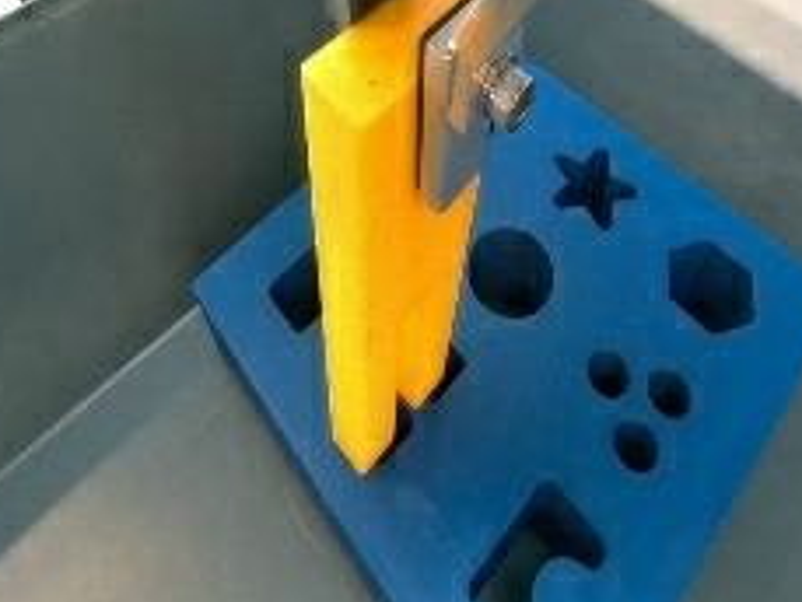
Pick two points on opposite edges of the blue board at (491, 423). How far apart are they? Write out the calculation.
Physical size: about 24.1 cm
Edges: (335, 521), (778, 245)
Apparent size = sqrt((778 - 335)^2 + (521 - 245)^2) = 522 px
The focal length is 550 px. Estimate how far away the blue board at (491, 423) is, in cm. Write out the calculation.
Depth = focal length * physical size / apparent size = 550 * 24.1 / 522 = 25.4 cm
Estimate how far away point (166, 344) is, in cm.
32.4
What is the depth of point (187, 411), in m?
0.30
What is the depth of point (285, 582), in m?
0.26
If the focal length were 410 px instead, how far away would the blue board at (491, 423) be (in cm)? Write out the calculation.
Depth = focal length * physical size / apparent size = 410 * 24.1 / 522 = 18.9 cm
